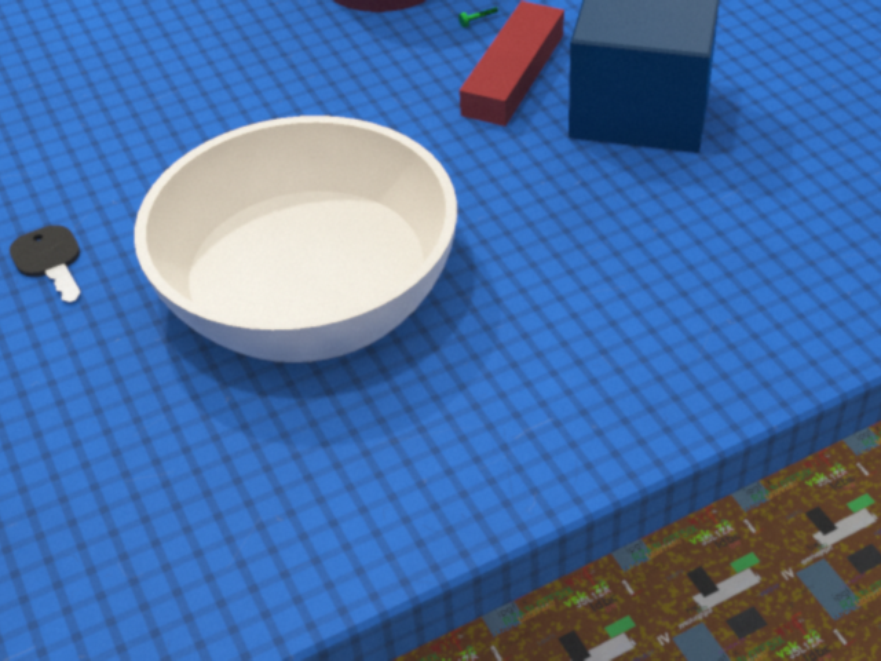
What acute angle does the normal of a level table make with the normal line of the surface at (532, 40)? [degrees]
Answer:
About 0°
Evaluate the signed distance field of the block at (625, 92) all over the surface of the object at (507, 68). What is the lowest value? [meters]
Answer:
About 0.022 m
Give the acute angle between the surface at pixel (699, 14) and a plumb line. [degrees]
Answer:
About 90°
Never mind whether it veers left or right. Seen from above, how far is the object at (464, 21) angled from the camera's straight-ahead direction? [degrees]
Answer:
About 66°
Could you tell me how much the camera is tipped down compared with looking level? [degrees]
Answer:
About 46°
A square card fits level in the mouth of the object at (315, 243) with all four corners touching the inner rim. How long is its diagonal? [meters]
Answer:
About 0.116 m
